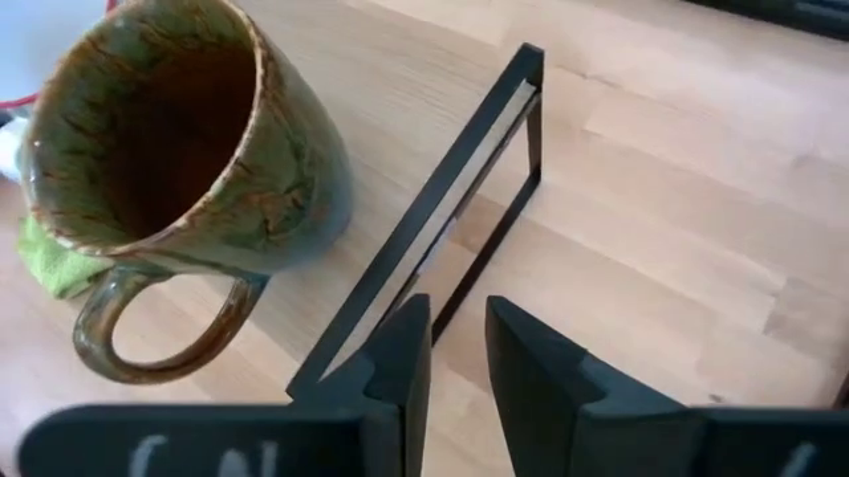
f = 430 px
[INFO] the brown mug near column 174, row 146 vertical alignment error from the tool axis, hand camera: Up 0.025m
[INFO] lateral correction for the brown mug: Left 0.129m
[INFO] the brown mug along-axis offset from the jaw tips: 0.110m
